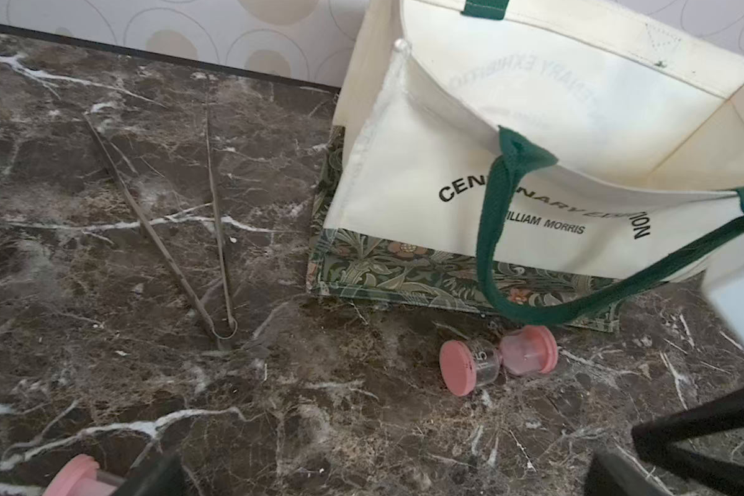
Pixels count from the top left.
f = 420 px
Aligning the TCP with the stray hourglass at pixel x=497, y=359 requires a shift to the right.
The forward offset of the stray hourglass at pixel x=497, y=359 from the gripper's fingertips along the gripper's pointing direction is 213 millimeters.
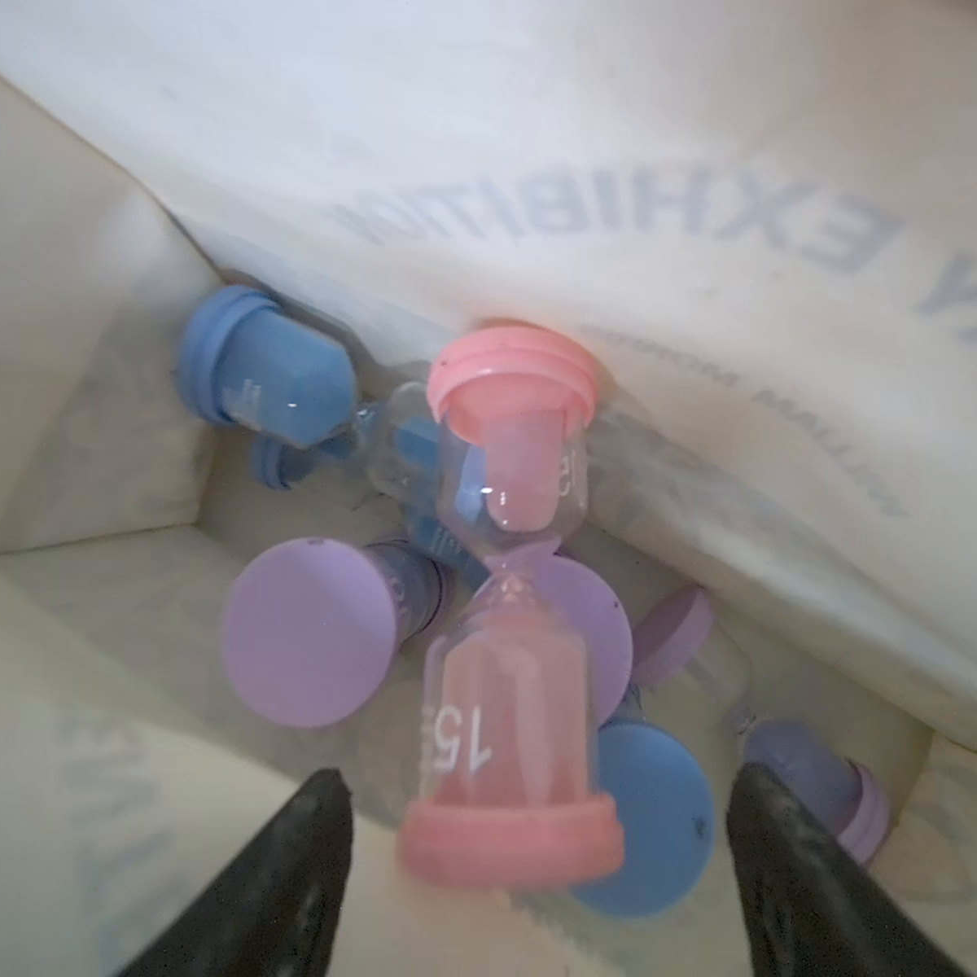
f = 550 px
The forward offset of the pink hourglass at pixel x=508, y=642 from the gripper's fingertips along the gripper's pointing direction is 18 millimeters.
